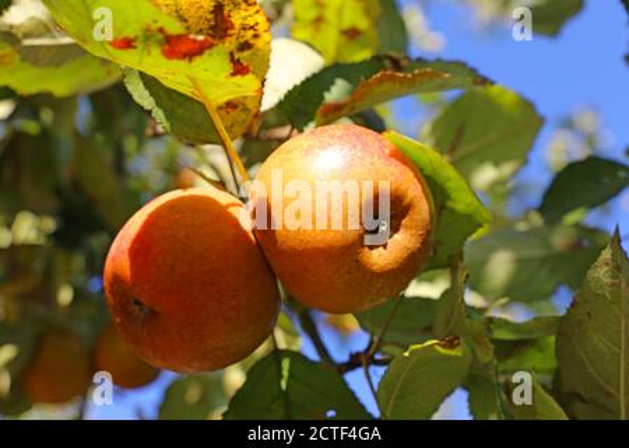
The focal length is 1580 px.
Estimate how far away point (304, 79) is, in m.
0.66
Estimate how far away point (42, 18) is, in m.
0.69
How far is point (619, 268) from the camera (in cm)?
57.5
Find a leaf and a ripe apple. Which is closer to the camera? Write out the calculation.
Leaf: pixel (371, 87), depth: about 61.8 cm
Ripe apple: pixel (344, 245), depth: about 54.8 cm
Comparison: 54.8 < 61.8
Answer: ripe apple
